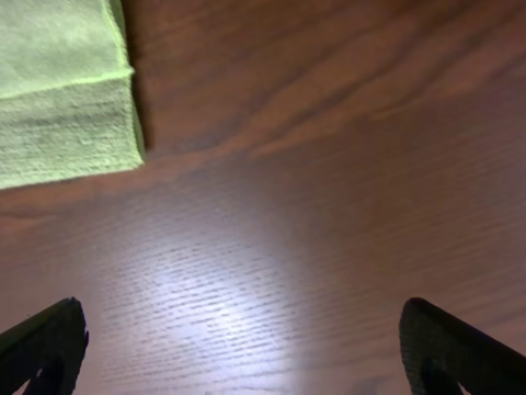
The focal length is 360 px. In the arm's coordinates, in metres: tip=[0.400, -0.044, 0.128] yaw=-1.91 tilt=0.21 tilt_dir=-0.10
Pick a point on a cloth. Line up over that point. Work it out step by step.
Cloth: at (12, 108)
Where the gripper would land: (248, 202)
Error right in the picture ≈ -0.150 m
Error up in the picture ≈ 0.059 m
Picture right, in the arm's axes = (cos(yaw), sin(yaw)) = (cos(-1.91), sin(-1.91)) = (-0.333, -0.943)
Picture up, in the arm's axes = (-sin(yaw), cos(yaw)) = (0.943, -0.333)
Move = error right · picture right + error up · picture up = -0.150 · (-0.333, -0.943) + 0.059 · (0.943, -0.333) = (0.106, 0.122) m
Target = tip + move = (0.400, -0.044) + (0.106, 0.122) = (0.506, 0.078) m
Distance to move = √(0.106² + 0.122²) = 0.162 m
Already lined up (within 0.02 m)? 0.162 ≥ 0.02, so no
